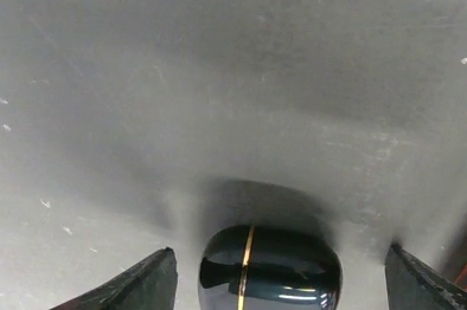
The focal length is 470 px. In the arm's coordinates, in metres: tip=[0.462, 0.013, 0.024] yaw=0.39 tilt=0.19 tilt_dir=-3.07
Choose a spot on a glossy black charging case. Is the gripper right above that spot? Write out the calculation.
Glossy black charging case: at (270, 281)
Going straight down, the gripper lands at: (281, 258)
Error right in the picture ≈ 0.001 m
Error up in the picture ≈ 0.009 m, ignoring height (the point only appears below the landing spot because of the viewpoint)
Picture right, in the arm's axes = (cos(yaw), sin(yaw)) = (cos(0.39), sin(0.39)) = (0.925, 0.380)
Picture up, in the arm's axes = (-sin(yaw), cos(yaw)) = (-0.380, 0.925)
Move = error right * picture right + error up * picture up = 0.001 * (0.925, 0.380) + 0.009 * (-0.380, 0.925) = (-0.002, 0.009) m
Target = tip + move = (0.462, 0.013) + (-0.002, 0.009) = (0.460, 0.022) m
Length of the move = sqrt((-0.002)^2 + 0.009^2) = 0.009 m
Lined up (within 0.02 m)? 0.009 < 0.02, so yes
